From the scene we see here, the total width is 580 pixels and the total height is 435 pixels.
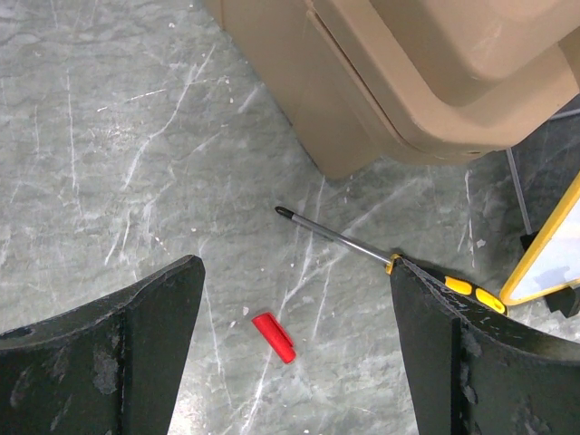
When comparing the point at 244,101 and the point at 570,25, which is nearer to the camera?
the point at 570,25

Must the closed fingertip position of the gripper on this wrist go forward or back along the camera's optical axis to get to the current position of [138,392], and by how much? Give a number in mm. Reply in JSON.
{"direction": "back", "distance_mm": 53}

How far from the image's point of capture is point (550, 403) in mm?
51

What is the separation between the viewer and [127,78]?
301mm

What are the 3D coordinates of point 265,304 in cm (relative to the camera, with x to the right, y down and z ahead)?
(-1.8, 6.5, 29.8)

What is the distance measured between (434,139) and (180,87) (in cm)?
23.4

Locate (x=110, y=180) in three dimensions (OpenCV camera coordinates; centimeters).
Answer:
(-13.1, -2.7, 29.2)

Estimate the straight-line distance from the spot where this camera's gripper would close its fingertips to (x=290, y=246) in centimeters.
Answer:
15.5

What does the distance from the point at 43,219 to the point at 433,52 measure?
0.279 metres

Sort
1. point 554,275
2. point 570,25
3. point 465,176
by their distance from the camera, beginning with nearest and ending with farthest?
point 570,25 < point 554,275 < point 465,176

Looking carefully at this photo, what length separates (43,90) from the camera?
11.48 inches

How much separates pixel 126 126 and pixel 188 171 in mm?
56

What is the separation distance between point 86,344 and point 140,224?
0.751 feet

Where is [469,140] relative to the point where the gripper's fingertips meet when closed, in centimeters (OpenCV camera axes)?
(5.8, -4.4, -2.2)

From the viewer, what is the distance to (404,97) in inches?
4.91

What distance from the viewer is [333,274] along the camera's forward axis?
307mm

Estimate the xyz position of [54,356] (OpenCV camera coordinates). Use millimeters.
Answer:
(-39, 23, 66)

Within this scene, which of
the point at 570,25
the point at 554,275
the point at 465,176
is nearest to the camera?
the point at 570,25

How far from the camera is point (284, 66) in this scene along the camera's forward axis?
0.245 meters

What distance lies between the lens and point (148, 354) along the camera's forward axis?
0.101 m

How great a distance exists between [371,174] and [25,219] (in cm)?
25.7

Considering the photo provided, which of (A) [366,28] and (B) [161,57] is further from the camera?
(B) [161,57]

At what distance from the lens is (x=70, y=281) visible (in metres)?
0.281

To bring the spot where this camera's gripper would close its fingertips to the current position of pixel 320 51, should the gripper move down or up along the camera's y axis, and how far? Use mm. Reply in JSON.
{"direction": "up", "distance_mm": 82}

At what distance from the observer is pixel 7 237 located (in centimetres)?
27.8

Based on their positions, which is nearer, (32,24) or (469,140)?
(469,140)

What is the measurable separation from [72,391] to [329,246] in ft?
0.815
